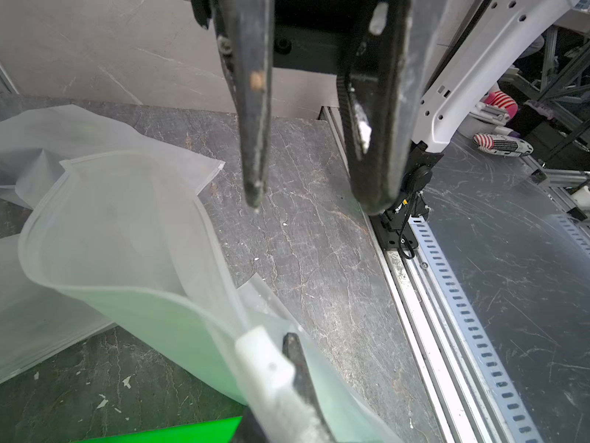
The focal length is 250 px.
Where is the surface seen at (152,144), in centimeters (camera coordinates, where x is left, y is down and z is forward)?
(28.0, -14.1, 46.5)

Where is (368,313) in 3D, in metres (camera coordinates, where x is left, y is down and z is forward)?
(-0.106, 0.125, 0.374)

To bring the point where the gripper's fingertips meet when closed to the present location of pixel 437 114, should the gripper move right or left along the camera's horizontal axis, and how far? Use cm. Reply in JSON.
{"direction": "right", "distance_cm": 19.3}

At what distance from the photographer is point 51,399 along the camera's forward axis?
0.246 meters

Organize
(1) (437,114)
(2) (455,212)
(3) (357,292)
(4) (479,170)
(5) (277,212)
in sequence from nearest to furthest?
(1) (437,114), (3) (357,292), (5) (277,212), (2) (455,212), (4) (479,170)

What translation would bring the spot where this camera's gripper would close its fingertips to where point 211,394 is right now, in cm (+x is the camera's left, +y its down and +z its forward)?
(8.9, 13.2, 18.1)

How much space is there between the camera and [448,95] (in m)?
0.319

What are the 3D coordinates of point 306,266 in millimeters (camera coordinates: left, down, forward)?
(-17, 66, 394)

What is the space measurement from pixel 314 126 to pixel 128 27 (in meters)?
0.438

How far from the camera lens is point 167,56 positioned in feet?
1.719

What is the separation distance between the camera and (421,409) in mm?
321

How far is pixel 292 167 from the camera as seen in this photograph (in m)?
0.516

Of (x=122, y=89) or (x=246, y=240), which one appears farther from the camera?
(x=122, y=89)

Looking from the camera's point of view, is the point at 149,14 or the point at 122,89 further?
the point at 122,89

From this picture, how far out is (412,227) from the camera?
1.612 feet

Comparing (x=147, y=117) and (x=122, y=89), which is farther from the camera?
(x=122, y=89)

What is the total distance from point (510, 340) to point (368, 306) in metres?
0.225

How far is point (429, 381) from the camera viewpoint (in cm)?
34.2

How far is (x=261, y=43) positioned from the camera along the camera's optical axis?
0.063m

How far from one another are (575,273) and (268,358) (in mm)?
703

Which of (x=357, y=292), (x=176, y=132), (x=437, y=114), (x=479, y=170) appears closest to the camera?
(x=437, y=114)

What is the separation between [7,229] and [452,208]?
2.518 feet

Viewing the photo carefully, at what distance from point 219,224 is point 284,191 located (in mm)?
138

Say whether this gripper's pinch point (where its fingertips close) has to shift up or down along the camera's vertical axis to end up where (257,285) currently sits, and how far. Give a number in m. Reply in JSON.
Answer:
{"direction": "down", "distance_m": 0.039}

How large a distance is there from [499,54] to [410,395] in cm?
38.9

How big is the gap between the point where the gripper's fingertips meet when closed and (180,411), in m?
0.249

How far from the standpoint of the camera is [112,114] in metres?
0.498
